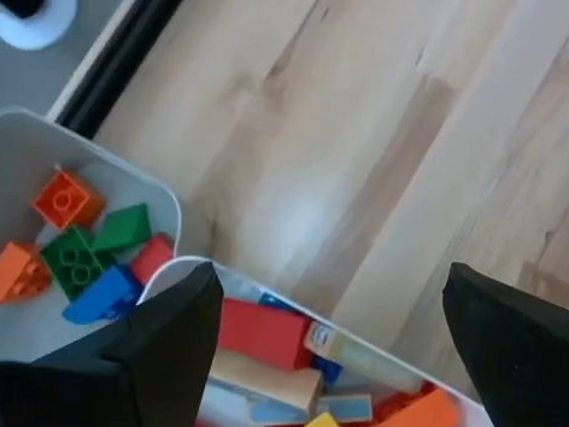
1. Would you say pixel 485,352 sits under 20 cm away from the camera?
yes
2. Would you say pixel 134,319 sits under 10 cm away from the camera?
yes
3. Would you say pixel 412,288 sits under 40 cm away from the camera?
yes
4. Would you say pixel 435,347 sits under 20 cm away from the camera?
no
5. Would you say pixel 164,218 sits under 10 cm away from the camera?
no
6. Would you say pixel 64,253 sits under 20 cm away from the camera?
no
